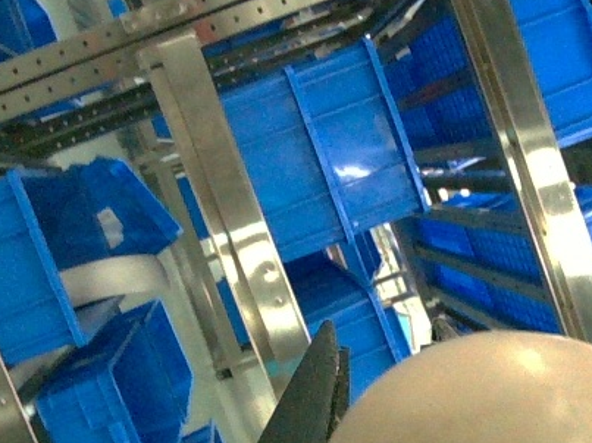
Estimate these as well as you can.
Along the camera's viewing axis, point (60, 82) is 122.3 cm out.
From where the picture was taken, point (37, 319) is about 114.4 cm away.
Point (547, 191) has a depth from the camera of 103.6 cm.
